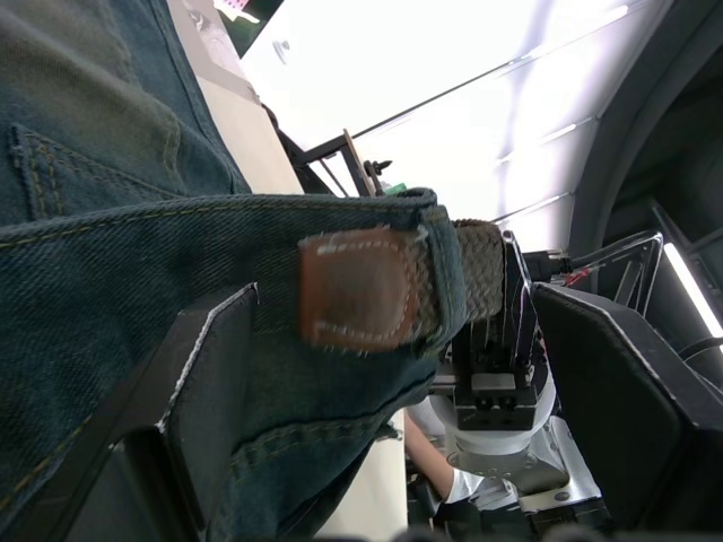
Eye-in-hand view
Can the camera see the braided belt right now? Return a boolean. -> true
